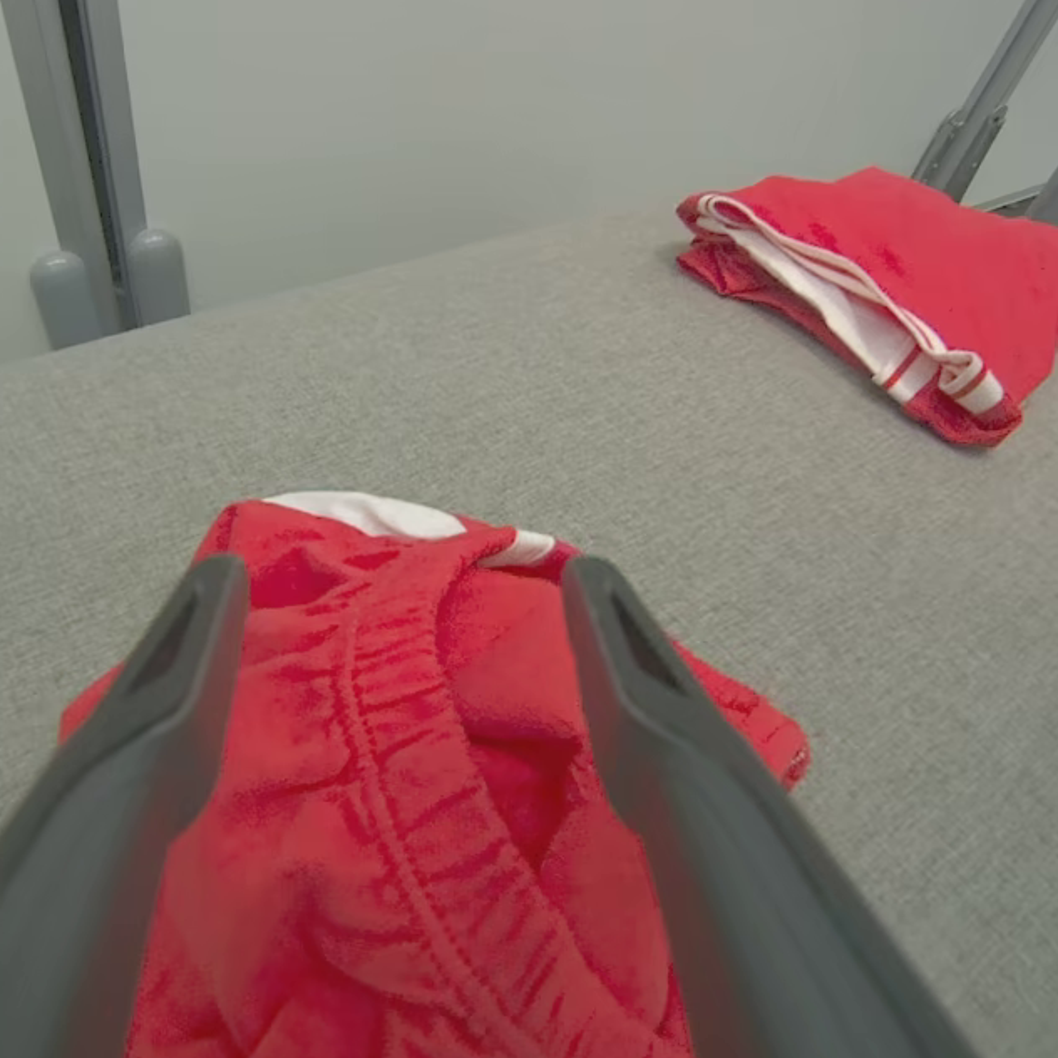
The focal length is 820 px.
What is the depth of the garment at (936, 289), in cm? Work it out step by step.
True span ~ 16.0 cm
Opposite edges: (764, 179), (1051, 364)
Span in pixels = sqrt((1051 - 764)**2 + (364 - 179)**2) = 341 px
Depth = focal length * true span / span in pixels = 820 * 16.0 / 341 = 38.5 cm
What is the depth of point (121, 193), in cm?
55.6
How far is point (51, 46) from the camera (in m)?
0.471
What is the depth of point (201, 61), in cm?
52.0
